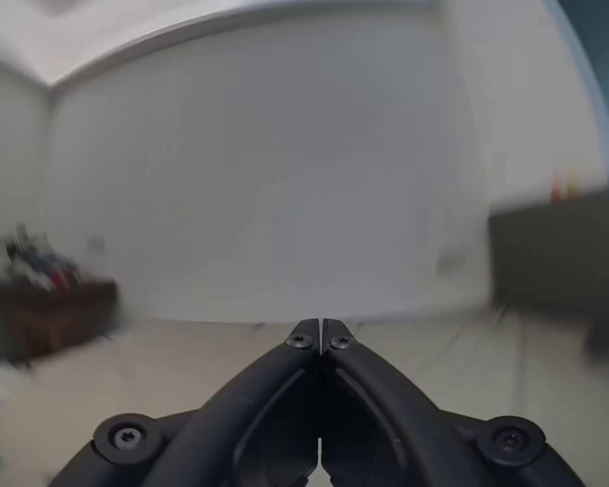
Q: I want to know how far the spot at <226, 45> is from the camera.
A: 143 centimetres
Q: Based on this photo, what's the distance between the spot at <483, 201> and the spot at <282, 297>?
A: 122 centimetres
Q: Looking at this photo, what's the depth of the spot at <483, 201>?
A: 134 centimetres
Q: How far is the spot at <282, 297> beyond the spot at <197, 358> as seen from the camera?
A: 46 centimetres
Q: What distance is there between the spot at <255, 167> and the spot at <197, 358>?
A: 97 centimetres
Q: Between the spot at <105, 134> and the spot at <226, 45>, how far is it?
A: 100 centimetres
